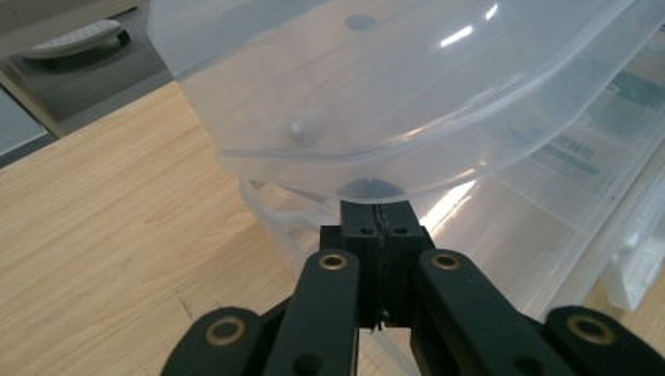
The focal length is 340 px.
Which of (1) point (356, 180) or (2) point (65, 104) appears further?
(2) point (65, 104)

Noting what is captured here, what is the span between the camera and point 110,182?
350mm

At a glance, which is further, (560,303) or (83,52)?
(83,52)

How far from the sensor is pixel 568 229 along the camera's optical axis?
290 millimetres

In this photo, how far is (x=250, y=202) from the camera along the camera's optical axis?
0.320 m

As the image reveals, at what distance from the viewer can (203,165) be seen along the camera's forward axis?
35.7 centimetres

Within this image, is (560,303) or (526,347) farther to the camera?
(560,303)

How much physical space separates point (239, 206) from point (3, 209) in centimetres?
23.8

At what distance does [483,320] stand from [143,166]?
38.2 centimetres

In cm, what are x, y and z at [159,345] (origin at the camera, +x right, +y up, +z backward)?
(-13.0, -11.8, -25.3)

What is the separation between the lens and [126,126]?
39.9cm

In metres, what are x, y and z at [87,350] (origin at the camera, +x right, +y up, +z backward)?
(-0.185, -0.122, -0.253)

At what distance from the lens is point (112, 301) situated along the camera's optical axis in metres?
0.275

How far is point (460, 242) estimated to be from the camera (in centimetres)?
29.0

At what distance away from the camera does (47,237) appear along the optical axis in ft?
1.029

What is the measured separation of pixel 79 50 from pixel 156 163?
1595 millimetres

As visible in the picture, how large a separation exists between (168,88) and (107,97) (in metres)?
1.231
